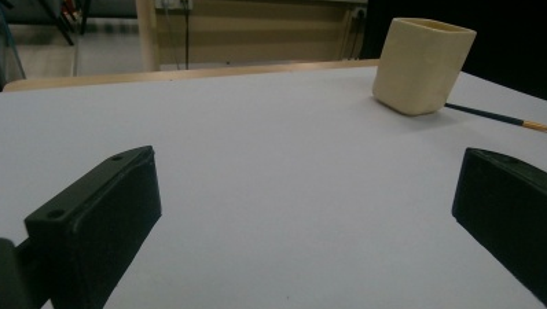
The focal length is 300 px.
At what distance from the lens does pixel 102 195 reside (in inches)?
2.60

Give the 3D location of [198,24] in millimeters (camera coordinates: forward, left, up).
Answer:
(1486, 377, 656)

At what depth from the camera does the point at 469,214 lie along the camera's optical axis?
0.09m

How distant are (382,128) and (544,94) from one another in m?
0.77

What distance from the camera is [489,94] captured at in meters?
0.51

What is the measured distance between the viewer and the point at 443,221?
0.761 feet

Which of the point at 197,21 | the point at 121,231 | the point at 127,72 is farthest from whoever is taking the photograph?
the point at 127,72

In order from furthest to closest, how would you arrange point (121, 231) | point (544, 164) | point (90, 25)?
point (90, 25) > point (544, 164) > point (121, 231)

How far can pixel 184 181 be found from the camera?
239 millimetres

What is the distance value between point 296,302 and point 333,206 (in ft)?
0.28

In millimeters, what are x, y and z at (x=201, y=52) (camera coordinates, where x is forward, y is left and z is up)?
(1568, 382, 538)

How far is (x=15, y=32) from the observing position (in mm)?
2859

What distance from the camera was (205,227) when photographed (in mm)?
203

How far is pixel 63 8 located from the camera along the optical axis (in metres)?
3.17

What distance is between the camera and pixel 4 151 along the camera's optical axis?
9.67 inches

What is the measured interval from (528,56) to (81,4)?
392.2 centimetres

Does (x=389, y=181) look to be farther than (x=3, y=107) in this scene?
No

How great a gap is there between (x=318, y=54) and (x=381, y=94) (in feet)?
5.10

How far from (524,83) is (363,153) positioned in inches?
33.58

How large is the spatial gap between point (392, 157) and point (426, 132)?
0.296 feet

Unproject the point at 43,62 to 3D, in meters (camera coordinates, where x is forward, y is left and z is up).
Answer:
(2.254, 1.763, 0.706)

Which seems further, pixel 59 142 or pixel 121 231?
pixel 59 142

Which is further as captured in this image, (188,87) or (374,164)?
(188,87)
